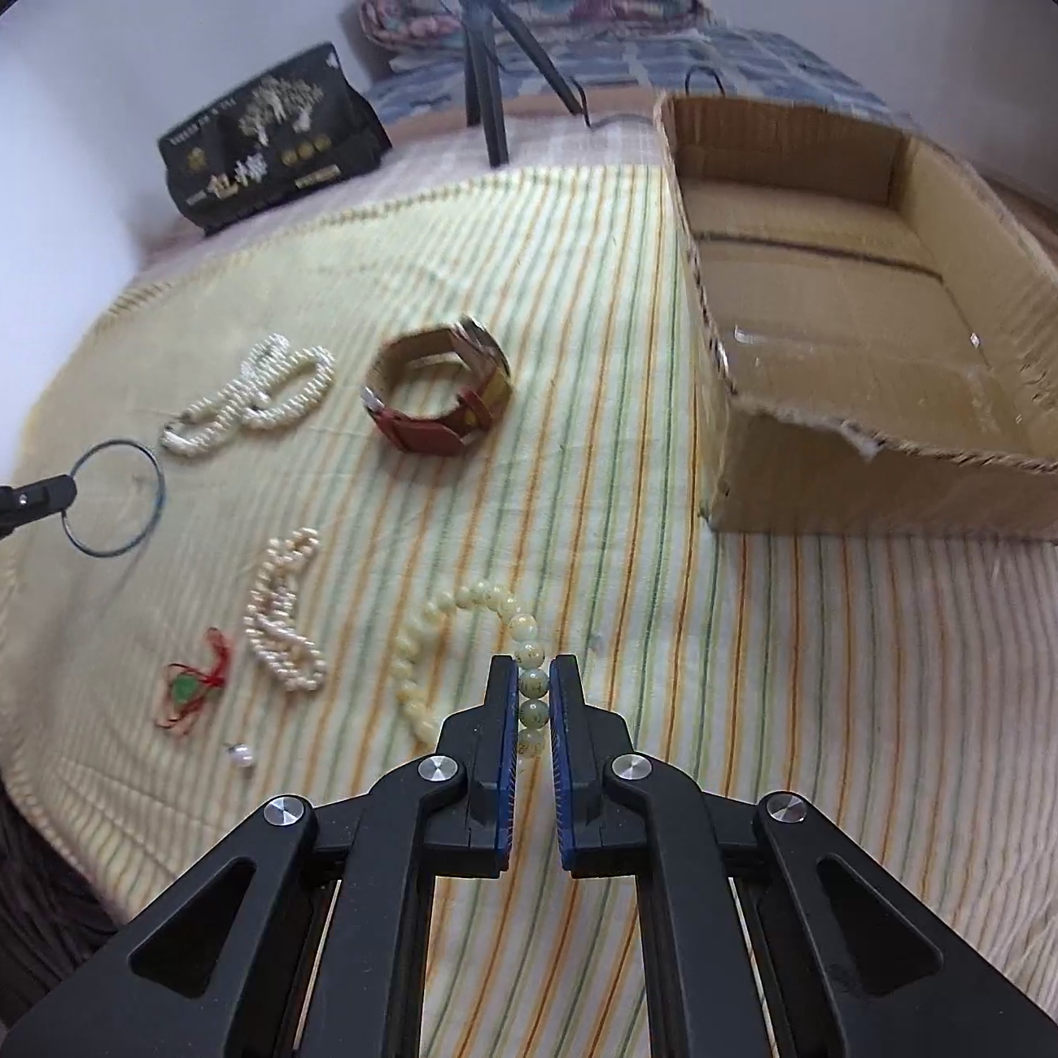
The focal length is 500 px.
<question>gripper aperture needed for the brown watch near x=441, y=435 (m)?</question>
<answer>0.055 meters</answer>
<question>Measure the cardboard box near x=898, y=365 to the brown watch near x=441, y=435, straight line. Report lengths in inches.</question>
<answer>7.4 inches</answer>
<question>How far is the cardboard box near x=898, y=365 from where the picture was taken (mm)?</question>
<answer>159 millimeters</answer>
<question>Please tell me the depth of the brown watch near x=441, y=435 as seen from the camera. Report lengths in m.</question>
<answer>0.174 meters</answer>
